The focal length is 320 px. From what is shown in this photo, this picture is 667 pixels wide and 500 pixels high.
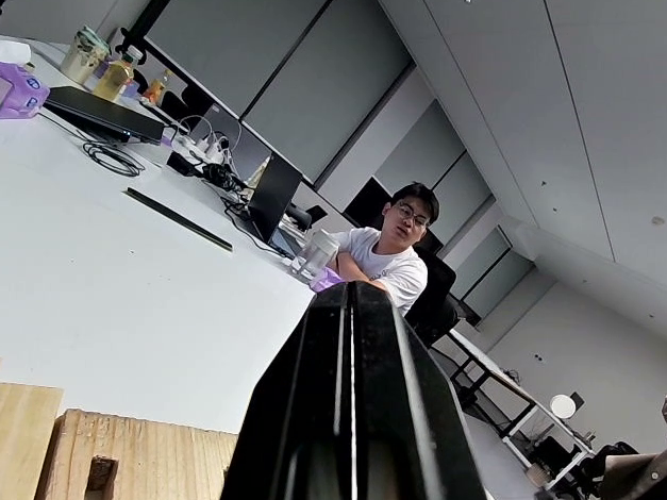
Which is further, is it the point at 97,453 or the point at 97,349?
the point at 97,349

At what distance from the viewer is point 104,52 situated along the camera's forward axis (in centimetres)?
99.7

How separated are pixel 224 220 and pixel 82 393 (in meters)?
0.70

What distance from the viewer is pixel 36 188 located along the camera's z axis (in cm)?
42.3

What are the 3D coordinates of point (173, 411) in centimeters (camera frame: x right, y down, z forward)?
(-13.8, 14.0, 27.7)

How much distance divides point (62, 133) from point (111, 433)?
2.105ft

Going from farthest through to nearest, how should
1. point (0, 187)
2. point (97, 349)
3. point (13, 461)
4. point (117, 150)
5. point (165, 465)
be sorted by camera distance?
point (117, 150) > point (0, 187) > point (97, 349) > point (165, 465) > point (13, 461)

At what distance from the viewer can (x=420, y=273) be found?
1211 millimetres

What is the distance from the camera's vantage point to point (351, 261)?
4.052 feet

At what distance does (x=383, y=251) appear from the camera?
4.137 feet

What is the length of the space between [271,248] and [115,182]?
1.468ft

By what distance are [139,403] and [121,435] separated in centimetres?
5.7

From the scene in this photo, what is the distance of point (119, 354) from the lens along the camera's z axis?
0.29 meters

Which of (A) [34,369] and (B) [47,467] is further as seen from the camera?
(A) [34,369]

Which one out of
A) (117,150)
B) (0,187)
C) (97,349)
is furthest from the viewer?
(117,150)

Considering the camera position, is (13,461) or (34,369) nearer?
(13,461)

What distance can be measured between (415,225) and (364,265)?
249 mm

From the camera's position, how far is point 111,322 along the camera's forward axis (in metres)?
0.32

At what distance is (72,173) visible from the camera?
52.4 centimetres

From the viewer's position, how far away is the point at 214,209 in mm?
915

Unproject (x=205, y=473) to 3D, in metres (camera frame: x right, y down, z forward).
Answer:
(-0.089, 0.157, 0.220)

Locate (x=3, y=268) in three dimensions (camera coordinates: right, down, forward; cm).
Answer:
(-28.4, 1.6, 28.4)

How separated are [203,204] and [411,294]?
0.76 m
